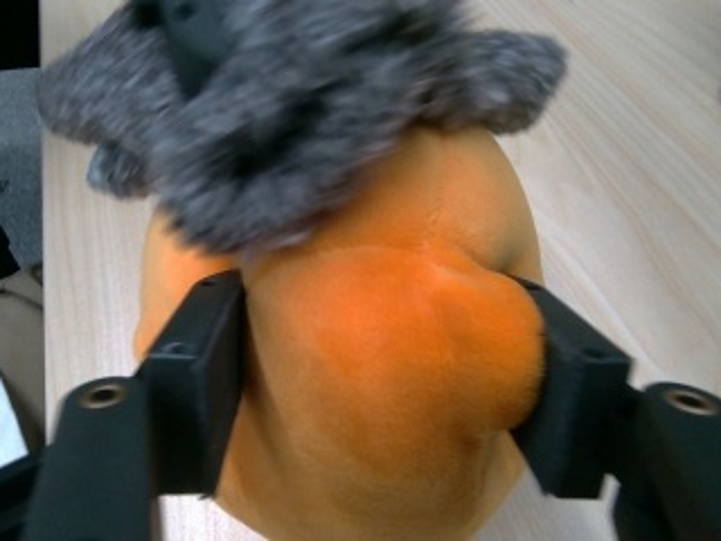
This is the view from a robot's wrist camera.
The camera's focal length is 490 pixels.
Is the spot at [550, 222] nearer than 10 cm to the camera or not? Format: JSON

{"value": false}

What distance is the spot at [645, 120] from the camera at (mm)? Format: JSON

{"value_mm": 273}

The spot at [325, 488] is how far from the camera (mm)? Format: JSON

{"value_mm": 81}

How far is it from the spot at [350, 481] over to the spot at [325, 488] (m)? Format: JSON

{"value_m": 0.005}

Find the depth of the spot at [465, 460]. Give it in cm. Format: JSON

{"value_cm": 8.1}

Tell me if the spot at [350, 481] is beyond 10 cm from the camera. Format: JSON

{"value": false}

